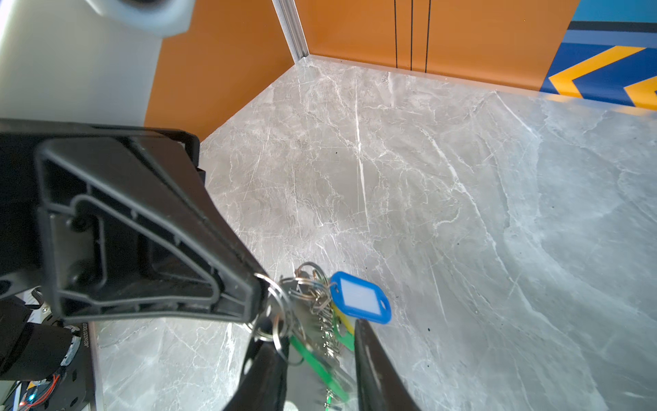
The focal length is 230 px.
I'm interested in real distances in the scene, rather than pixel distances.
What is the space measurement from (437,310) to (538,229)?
0.142 metres

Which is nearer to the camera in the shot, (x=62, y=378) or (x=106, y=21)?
(x=106, y=21)

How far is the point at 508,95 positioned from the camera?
376 millimetres

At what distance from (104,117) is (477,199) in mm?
356

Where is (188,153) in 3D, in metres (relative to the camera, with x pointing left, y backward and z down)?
(0.079, -0.137, -0.025)

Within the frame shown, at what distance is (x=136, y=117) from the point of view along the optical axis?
0.373 feet

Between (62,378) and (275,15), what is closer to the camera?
(62,378)

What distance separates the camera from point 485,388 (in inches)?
7.90

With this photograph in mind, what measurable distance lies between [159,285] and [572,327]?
31.9 centimetres

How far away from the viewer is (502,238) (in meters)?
0.262

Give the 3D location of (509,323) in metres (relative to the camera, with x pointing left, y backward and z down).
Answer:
(-0.180, -0.220, 0.112)

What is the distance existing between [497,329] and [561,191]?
177mm

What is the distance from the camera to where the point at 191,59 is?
0.554 meters

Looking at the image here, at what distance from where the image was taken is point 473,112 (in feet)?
1.237

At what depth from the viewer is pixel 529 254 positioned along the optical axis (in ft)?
0.805

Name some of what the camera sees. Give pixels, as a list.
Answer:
- green-tagged key [312, 359]
- blue tag [361, 297]

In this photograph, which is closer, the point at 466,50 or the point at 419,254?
the point at 419,254

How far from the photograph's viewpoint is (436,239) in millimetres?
283
